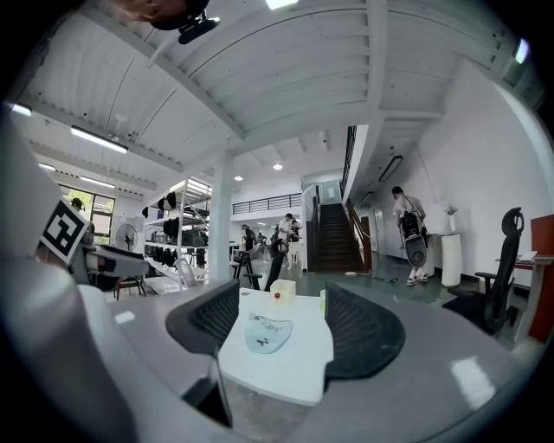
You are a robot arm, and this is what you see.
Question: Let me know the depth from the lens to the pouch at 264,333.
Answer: 34 cm

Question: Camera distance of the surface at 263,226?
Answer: 666 cm

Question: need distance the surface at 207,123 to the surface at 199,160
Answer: 91 cm

